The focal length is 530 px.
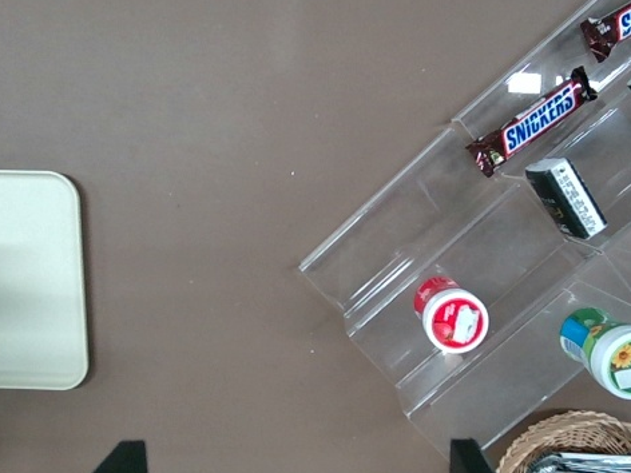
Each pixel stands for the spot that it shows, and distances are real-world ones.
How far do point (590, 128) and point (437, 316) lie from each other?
12.19 inches

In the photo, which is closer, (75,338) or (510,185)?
(510,185)

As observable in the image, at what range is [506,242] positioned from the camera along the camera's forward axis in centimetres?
59.3

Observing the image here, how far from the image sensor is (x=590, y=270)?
0.518 m

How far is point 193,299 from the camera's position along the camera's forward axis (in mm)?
625

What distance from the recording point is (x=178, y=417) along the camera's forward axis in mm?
645

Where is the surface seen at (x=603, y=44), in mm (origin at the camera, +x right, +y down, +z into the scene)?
(286, -190, 530)

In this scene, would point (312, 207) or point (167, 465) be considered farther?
point (167, 465)

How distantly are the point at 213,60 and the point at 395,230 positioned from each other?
271mm

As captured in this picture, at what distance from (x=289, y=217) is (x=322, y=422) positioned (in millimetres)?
252

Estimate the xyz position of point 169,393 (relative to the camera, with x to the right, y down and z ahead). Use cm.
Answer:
(-17.7, 19.1, 64.3)

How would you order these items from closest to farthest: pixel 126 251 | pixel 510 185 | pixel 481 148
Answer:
pixel 481 148 < pixel 510 185 < pixel 126 251

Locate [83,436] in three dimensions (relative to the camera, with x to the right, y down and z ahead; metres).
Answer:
(-0.285, 0.247, 0.657)

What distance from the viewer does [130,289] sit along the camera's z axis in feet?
2.063

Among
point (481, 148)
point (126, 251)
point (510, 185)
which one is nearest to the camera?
point (481, 148)

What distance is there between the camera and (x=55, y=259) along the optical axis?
24.76 inches

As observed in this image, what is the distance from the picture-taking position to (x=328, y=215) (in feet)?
1.978

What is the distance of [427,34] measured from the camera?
1.884ft

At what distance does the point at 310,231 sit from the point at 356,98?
0.511 feet

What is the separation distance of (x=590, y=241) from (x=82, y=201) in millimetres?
537

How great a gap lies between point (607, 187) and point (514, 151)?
0.141m

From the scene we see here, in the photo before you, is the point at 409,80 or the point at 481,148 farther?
the point at 409,80

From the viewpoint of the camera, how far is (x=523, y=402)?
1.675 feet
